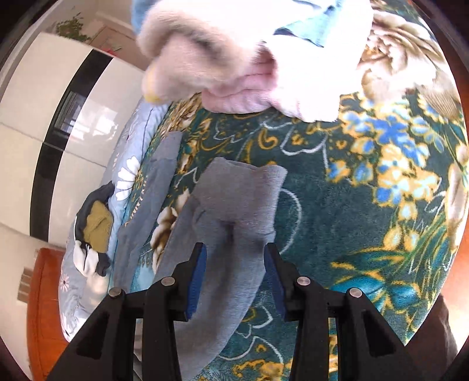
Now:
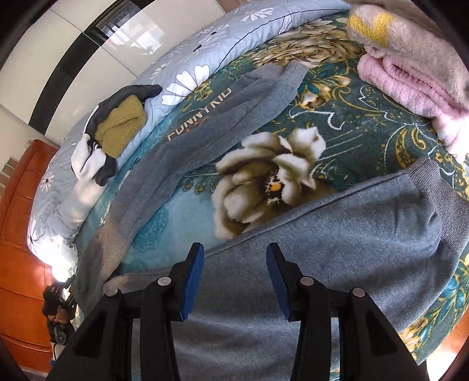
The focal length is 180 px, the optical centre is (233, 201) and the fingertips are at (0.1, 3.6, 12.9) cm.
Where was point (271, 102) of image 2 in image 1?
[159, 182]
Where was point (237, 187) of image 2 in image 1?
[160, 256]
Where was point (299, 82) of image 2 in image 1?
[176, 151]
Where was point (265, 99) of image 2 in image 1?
[155, 182]
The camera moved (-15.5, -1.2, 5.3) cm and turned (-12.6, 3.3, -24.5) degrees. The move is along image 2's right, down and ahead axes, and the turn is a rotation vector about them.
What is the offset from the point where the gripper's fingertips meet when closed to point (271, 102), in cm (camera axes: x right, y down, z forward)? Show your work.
Match in image 1: (159, 182)
Lens distortion: too large to triangulate
Estimated depth ≈ 21.1 cm
Right of the camera ≈ 5.0 cm
Down from the camera ≈ -13.3 cm
Offset = (right, down, depth) − fingertips = (5.0, -13.3, 21.1) − (0.1, 3.6, 12.9) = (4.9, -16.9, 8.2) cm
Between the fingers? no
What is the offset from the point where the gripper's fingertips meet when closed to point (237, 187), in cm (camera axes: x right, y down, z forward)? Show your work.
Match in image 1: (160, 256)
Lens distortion: too large to triangulate
Estimated depth ≈ 21.3 cm
Right of the camera = (x − centre x) × depth ÷ focal length = (237 − 233) × 21.3 ÷ 180 = 0.5 cm
Down from the camera = (y − centre y) × depth ÷ focal length = (187 − 201) × 21.3 ÷ 180 = -1.7 cm
Offset = (right, down, depth) − fingertips = (0.5, -1.7, 21.3) − (0.1, 3.6, 12.9) = (0.4, -5.3, 8.4) cm
Between the fingers? no
